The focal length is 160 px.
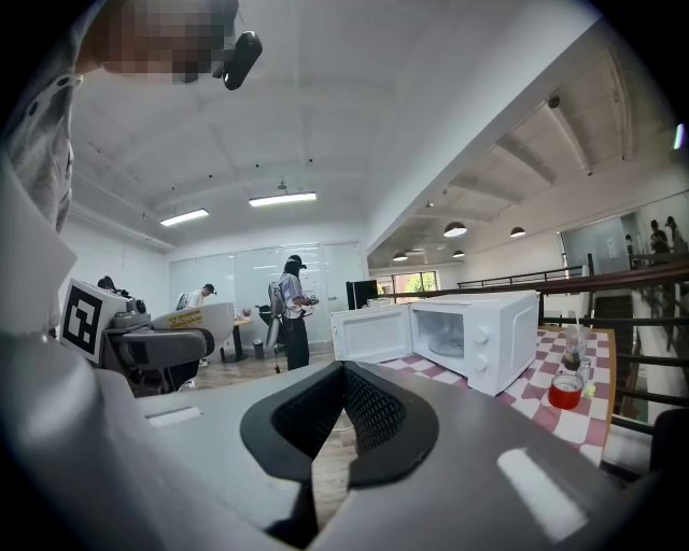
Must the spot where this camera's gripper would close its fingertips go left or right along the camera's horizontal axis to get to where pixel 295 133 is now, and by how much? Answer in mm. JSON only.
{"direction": "left", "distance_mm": 798}

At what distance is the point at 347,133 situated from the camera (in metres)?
2.203

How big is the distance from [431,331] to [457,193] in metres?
4.470

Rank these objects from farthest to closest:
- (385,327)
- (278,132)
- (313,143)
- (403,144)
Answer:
(313,143) → (278,132) → (403,144) → (385,327)

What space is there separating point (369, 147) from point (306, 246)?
248.3cm

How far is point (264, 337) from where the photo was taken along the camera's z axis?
3.311m

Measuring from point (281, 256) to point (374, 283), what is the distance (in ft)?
7.800

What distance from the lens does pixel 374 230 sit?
335.5 cm

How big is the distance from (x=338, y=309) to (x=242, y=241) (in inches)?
111.85

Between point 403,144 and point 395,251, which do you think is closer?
point 403,144

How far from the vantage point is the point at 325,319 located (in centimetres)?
367.5

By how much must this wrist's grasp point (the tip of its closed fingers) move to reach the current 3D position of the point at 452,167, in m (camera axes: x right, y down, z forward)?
(1.010, -1.098, 1.078)

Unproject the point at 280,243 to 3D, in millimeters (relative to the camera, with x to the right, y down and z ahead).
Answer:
(-1528, -829, 3643)

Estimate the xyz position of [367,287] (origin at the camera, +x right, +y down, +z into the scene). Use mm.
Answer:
(321, 130, 2326)

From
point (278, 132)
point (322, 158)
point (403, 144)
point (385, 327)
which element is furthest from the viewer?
point (322, 158)

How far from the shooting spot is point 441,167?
4.115 ft

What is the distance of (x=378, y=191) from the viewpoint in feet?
9.228

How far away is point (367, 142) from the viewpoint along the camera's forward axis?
241.5 cm

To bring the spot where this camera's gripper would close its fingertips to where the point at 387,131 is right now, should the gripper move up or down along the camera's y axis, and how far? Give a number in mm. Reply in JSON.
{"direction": "up", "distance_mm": 2348}

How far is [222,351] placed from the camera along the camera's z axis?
2.669m

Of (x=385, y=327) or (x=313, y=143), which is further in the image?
(x=313, y=143)

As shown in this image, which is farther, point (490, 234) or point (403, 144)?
point (490, 234)

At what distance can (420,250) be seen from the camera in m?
5.493

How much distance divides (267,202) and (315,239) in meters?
1.422

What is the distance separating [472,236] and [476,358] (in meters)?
6.328

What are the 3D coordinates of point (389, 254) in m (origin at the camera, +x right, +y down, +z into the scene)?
(1.506, -0.838, 5.458)

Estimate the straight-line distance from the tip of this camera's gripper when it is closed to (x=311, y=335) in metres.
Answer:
3.777
